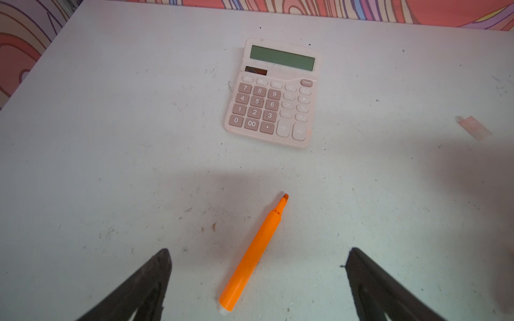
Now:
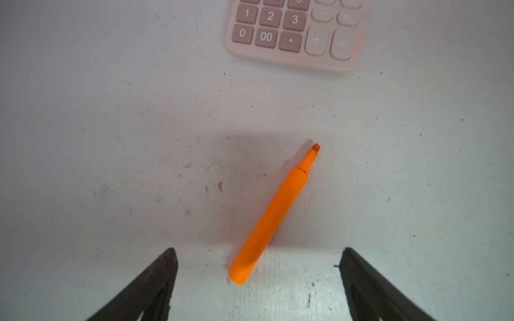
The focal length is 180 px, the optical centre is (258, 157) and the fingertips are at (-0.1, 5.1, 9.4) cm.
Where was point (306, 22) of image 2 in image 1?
[276, 117]
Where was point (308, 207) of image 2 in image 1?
[282, 242]
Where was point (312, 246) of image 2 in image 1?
[286, 275]
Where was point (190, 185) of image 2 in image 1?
[189, 226]
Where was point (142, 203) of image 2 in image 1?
[144, 243]
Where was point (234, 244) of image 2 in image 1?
[223, 277]
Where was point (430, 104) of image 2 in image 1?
[356, 170]
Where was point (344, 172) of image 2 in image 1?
[306, 214]
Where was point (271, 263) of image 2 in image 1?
[254, 293]
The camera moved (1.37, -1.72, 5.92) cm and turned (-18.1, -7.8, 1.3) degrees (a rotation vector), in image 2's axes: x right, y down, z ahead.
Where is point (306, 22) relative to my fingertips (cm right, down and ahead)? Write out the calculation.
Same point in image 1: (276, 117)
Lens distortion: small, but non-square pixels can throw off triangulation
Depth by eye ≈ 15.4 cm
Right of the camera ≈ 4.0 cm
Down from the camera ≈ -10.8 cm
From the fingertips = (right, down, depth) − fingertips = (4.0, -10.8, 15.4) − (-0.1, 5.1, 9.4) = (4.1, -15.9, 6.0) cm
Between the fingers? no
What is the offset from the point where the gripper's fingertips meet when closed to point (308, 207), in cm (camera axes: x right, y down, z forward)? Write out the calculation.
Same point in image 1: (282, 242)
Lens distortion: small, but non-square pixels can throw off triangulation
Depth by eye ≈ 15.0 cm
Right of the camera ≈ 4.1 cm
Down from the camera ≈ 3.9 cm
From the fingertips = (right, down, depth) − fingertips = (4.1, 3.9, 15.0) − (-0.1, 5.1, 9.4) = (4.2, -1.2, 5.6) cm
Between the fingers? no
